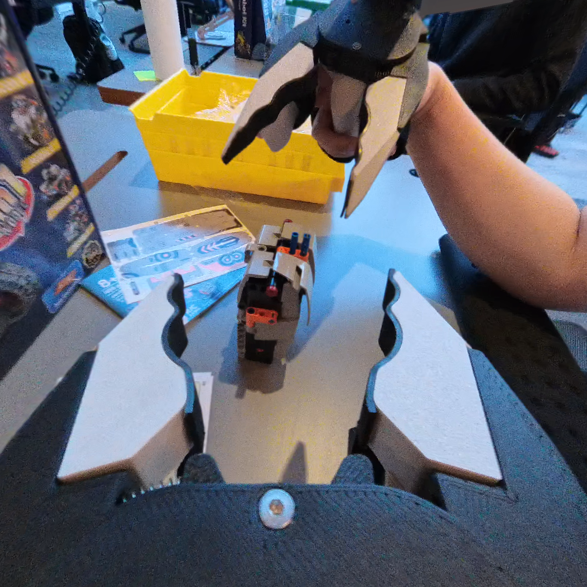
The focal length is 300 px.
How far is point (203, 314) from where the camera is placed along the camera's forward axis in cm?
30.9

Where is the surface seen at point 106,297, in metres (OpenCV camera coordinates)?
(-0.191, 0.005, 0.301)

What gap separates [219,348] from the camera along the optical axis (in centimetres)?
28.5

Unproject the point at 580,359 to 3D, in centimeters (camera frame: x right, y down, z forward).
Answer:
(41.5, 9.8, 45.2)

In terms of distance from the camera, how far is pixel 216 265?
35.5 cm

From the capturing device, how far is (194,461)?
0.059 meters

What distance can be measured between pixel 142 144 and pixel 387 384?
625 mm

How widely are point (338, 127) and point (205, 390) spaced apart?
0.256 m

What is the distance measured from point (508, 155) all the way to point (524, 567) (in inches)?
13.49

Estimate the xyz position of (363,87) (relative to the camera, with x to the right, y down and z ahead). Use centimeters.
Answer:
(5.2, -15.8, 23.8)

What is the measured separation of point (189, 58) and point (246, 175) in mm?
718

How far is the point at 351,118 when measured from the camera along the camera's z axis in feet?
0.856

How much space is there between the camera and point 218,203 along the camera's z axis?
443 millimetres

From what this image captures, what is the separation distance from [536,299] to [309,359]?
0.818ft

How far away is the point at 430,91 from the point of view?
27.1 cm

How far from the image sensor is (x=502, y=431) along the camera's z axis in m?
0.066

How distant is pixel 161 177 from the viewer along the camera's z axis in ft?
1.517

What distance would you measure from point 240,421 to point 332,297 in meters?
0.168
